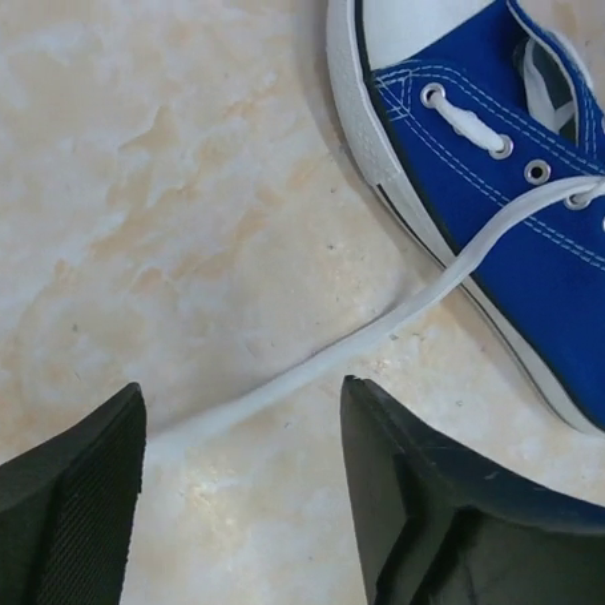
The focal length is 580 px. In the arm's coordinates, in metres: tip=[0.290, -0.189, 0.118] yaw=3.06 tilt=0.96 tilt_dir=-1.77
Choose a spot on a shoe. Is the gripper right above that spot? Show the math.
Shoe: at (488, 152)
Where the gripper would land: (210, 383)
Gap right in the image ≈ 0.106 m
Gap up in the image ≈ 0.093 m
Image right, in the arm's axes = (cos(yaw), sin(yaw)) = (cos(3.06), sin(3.06)) = (-0.997, 0.082)
Image up, in the arm's axes = (-sin(yaw), cos(yaw)) = (-0.082, -0.997)
Move = gap right * image right + gap up * image up = 0.106 * (-0.997, 0.082) + 0.093 * (-0.082, -0.997) = (-0.113, -0.084) m
Target = tip + move = (0.290, -0.189) + (-0.113, -0.084) = (0.177, -0.273) m
Distance to move = sqrt((-0.113)^2 + (-0.084)^2) = 0.141 m
Lined up (within 0.02 m)? 0.141 >= 0.02, so no
